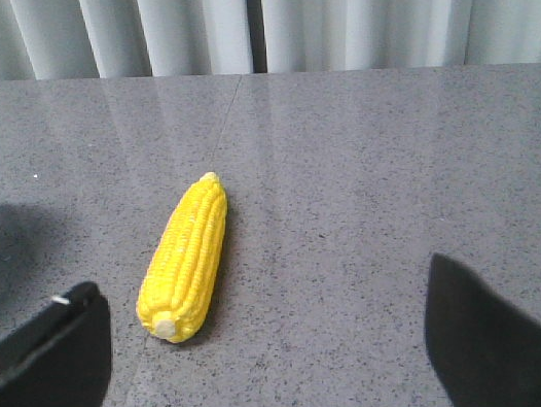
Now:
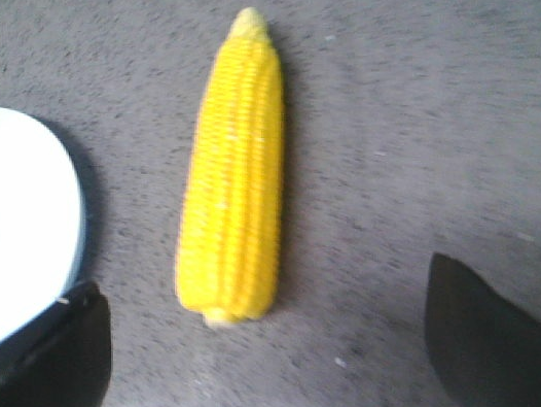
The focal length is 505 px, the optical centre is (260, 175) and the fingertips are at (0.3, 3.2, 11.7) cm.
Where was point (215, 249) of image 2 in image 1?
[172, 271]
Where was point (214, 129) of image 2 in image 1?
[180, 216]
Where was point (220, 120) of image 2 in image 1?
[185, 212]
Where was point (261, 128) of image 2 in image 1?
[212, 221]
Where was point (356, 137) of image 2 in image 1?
[272, 246]
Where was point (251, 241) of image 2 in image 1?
[196, 273]
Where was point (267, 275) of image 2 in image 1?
[203, 296]
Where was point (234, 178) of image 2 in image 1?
[190, 239]
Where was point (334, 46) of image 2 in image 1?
[263, 201]
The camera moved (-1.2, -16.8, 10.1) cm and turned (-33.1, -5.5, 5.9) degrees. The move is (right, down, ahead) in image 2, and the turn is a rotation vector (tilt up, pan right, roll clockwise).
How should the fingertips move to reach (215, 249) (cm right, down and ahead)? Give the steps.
Same point in image 1: (172, 271)
Lens distortion: small
Corrected for the turn = (172, 271) rotated by (33.1, 5.5, -5.9) degrees = (214, -25)
Parallax in y = -25 - 249 = -274 px
Pixels from centre = -25 - 175 = -200 px
Depth = (focal length * move down - pixels from centre * move ahead) / parallax = (505 * (-16.8) - (-200) * 10.1) / (-274) = (-8484 - (-2020)) / (-274) = -6464 / (-274) = 23.6 cm
Right of the camera = (x - centre x) * depth / focal length = (215 - 260) * 23.6 / 505 = -2.1 cm
Down from the camera = (y - centre y) * depth / focal length = (249 - 175) * 23.6 / 505 = 3.5 cm
Offset = (right, down, depth) - fingertips = (-2.1, 3.5, 23.6) - (0.3, 3.2, 11.7) = (-2.4, 0.3, 11.9) cm
Would the fingertips close on that exact spot? no
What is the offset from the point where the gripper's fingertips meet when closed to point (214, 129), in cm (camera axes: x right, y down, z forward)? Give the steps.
Same point in image 1: (180, 216)
Lens distortion: small
Corrected for the turn = (180, 216) rotated by (33.1, 5.5, -5.9) degrees = (212, -90)
Parallax in y = -90 - 129 = -219 px
Pixels from centre = -90 - 175 = -265 px
Depth = (focal length * move down - pixels from centre * move ahead) / parallax = (505 * (-16.8) - (-265) * 10.1) / (-219) = (-8484 - (-2676.5)) / (-219) = -5807.5 / (-219) = 26.5 cm
Right of the camera = (x - centre x) * depth / focal length = (214 - 260) * 26.5 / 505 = -2.4 cm
Down from the camera = (y - centre y) * depth / focal length = (129 - 175) * 26.5 / 505 = -2.4 cm
Offset = (right, down, depth) - fingertips = (-2.4, -2.4, 26.5) - (0.3, 3.2, 11.7) = (-2.7, -5.6, 14.8) cm
Would the fingertips close on that exact spot? no
